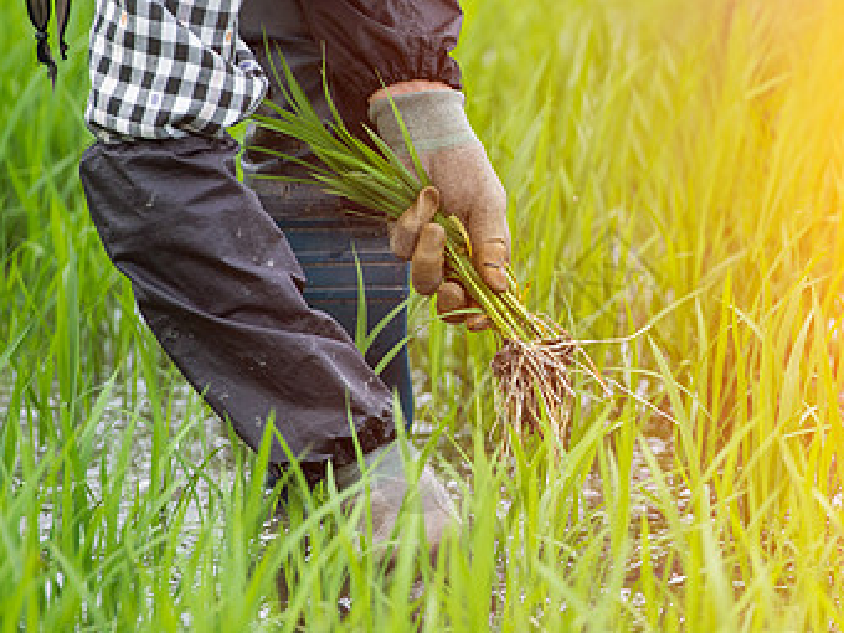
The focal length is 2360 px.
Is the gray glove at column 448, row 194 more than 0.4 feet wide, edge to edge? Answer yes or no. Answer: no
